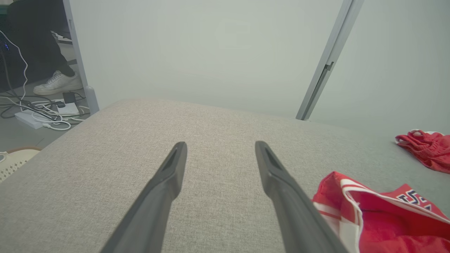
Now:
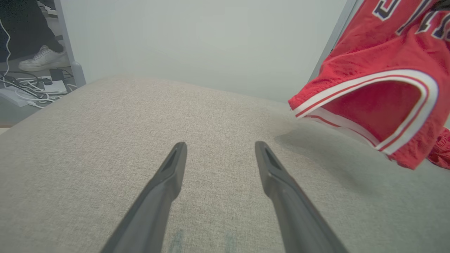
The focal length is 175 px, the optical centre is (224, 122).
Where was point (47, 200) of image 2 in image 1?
[84, 211]
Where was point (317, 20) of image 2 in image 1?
[309, 39]
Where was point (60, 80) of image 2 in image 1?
[73, 102]
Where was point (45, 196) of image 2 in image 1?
[81, 208]
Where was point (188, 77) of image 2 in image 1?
[193, 96]
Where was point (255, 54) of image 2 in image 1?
[255, 72]
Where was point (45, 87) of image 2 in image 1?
[58, 109]
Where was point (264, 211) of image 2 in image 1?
[267, 215]
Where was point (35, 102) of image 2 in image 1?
[49, 123]
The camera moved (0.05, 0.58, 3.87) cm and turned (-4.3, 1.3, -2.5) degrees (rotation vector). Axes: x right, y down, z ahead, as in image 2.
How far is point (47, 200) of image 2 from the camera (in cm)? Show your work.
Match in image 1: (84, 211)
Lens distortion: too large to triangulate
Depth ≈ 16.1 cm
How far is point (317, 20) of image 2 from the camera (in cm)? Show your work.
Match in image 1: (309, 39)
Lens distortion: small
Corrected for the turn = (309, 39) rotated by (4.3, -1.3, 2.5) degrees = (311, 27)
Disparity in y = 27 - 20 = 7 px, too small to triangulate
Depth ≈ 57.3 cm
